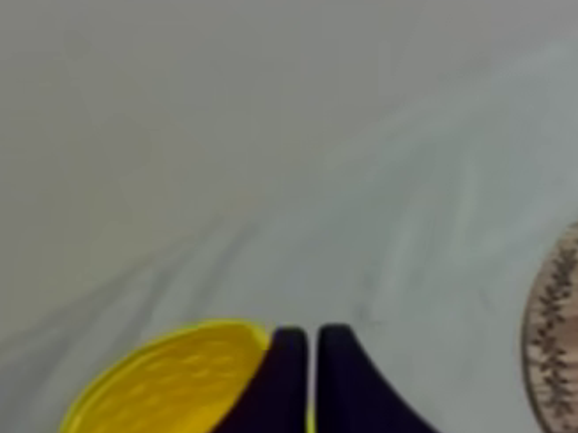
From where this photo was taken, how far away is the basket at (151, 410)?
Roughly 57.5 centimetres.
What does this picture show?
It shows a blurry view from a gripper over a pale surface, with a yellow rounded container at the bottom and a brown-patterned round item at the right edge.
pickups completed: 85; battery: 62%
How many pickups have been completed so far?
85 pickups
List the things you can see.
A yellow container, dark gripper fingers, a brown-patterned round item and a pale wrinkled surface.
Work out whether point (534, 410) or point (301, 69) is the more distant one.
Point (301, 69).
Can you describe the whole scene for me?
A pale, slightly wrinkled surface fills most of this blurry view. A bright yellow, rounded container is partly in view at the bottom left, with the dark gripper fingers in front of it. At the right edge there is part of a round item with a brown pattern on a light background.
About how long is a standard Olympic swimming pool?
50 metres
What's the depth to point (32, 311)?
Roughly 72.2 centimetres.
